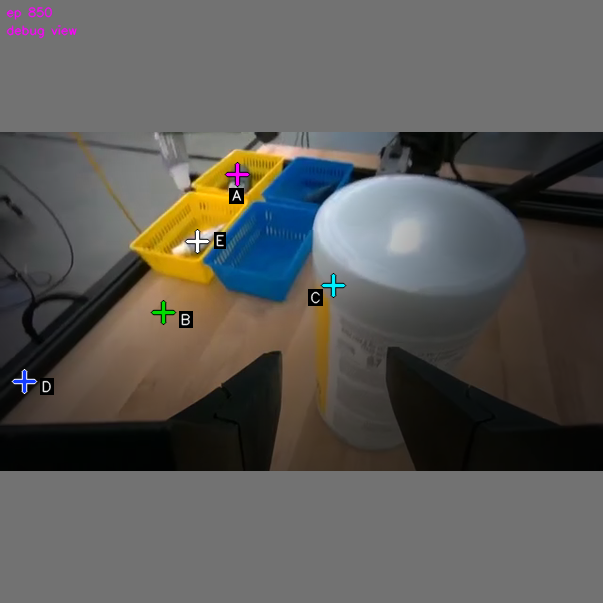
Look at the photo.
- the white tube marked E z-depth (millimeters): 470
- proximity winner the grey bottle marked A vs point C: point C
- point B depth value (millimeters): 401
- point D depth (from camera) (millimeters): 327
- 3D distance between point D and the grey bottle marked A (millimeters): 432
